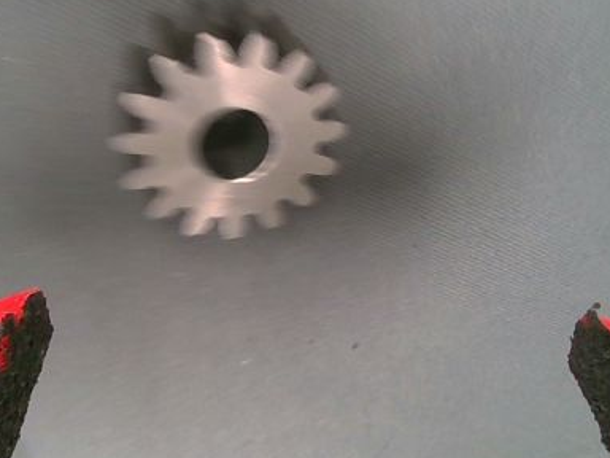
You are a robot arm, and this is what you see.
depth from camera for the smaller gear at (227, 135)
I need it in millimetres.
111 mm
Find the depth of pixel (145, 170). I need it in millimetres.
105 mm
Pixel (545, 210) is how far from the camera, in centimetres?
17.4 cm
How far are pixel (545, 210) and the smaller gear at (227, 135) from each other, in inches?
4.0 in
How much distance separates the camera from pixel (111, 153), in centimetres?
12.9 cm
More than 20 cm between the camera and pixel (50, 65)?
no
